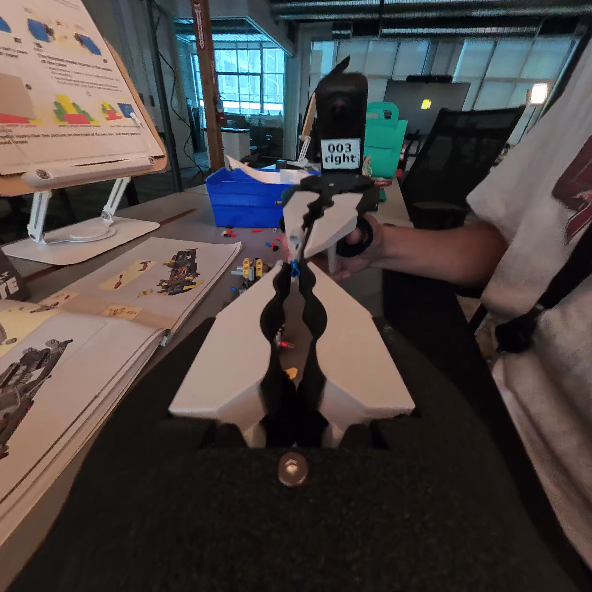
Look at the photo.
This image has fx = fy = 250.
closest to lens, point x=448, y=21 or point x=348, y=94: Point x=348, y=94
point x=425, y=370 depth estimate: 3.0 inches
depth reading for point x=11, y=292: 12.1 inches
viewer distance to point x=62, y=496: 6.4 inches
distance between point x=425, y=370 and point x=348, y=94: 9.4 inches
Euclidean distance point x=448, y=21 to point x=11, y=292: 294.6 inches
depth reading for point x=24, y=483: 6.4 inches
